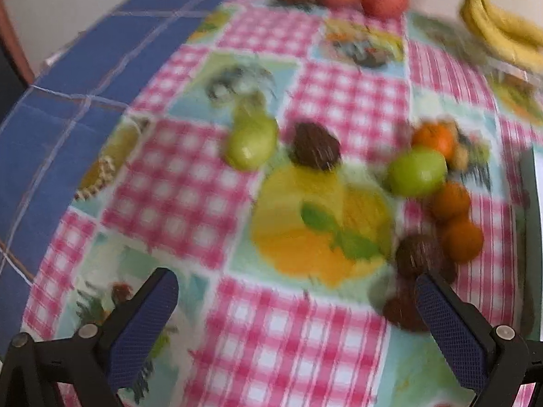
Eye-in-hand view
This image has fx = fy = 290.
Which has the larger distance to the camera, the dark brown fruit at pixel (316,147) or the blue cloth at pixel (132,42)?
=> blue cloth
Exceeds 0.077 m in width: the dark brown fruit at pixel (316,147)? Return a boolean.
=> false
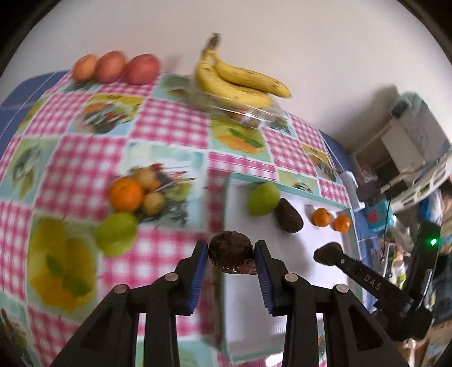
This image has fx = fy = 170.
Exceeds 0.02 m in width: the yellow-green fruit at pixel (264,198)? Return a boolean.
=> true
